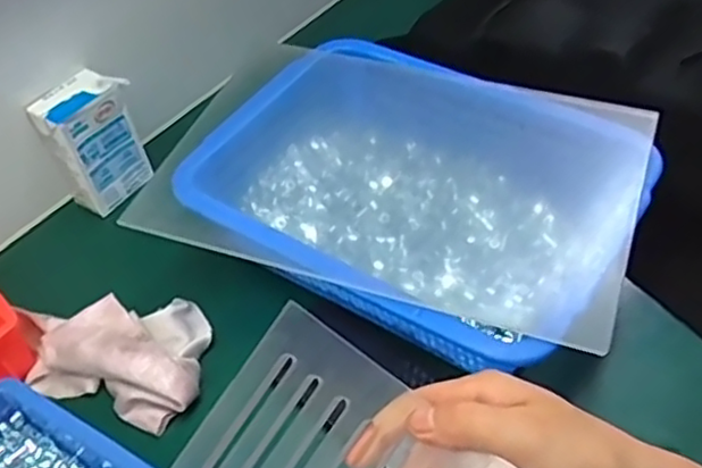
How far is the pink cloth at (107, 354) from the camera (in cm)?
53.6
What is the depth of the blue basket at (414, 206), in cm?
56.5
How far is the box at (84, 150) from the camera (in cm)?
63.5
